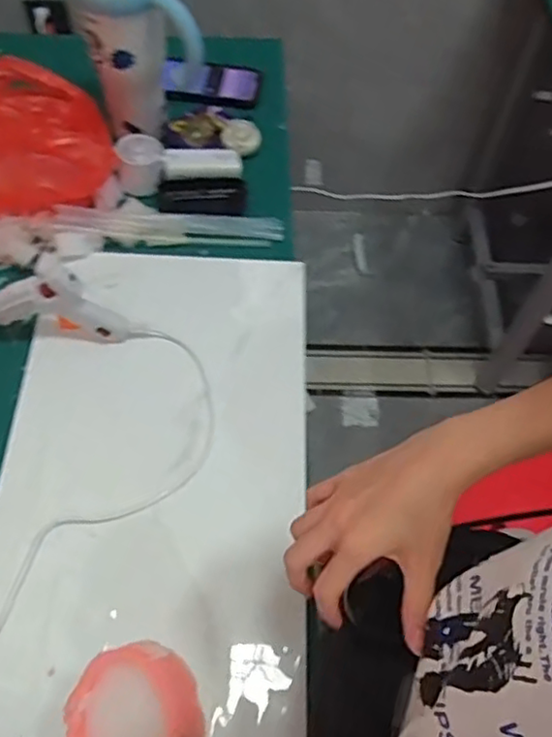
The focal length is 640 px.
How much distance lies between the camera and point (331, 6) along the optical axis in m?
1.373

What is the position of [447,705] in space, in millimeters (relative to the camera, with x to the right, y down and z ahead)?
(81, 159, 298)

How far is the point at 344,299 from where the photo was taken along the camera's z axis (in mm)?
1667

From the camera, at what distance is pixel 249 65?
3.085 ft

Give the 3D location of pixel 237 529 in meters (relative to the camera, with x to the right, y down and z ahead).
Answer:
(-0.038, 0.157, 0.613)

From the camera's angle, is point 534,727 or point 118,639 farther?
point 118,639

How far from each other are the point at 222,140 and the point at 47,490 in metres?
0.510

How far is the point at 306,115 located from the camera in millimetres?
1662

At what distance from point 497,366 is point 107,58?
3.849 feet

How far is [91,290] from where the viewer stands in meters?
0.724

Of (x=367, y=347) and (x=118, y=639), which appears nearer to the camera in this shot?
(x=118, y=639)

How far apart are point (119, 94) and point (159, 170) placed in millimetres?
102

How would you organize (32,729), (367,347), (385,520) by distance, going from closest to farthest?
(385,520) → (32,729) → (367,347)

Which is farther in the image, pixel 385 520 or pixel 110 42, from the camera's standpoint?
pixel 110 42

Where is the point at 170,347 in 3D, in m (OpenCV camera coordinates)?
(-0.116, -0.022, 0.697)

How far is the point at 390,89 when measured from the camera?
1.568m

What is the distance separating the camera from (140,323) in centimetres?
70.1

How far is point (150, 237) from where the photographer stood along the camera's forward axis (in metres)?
0.777

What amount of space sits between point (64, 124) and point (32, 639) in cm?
56.5

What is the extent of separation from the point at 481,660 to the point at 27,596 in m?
0.420

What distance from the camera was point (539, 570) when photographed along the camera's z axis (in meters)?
0.279

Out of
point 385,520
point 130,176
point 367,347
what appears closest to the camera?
point 385,520

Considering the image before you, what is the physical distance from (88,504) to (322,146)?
4.532ft
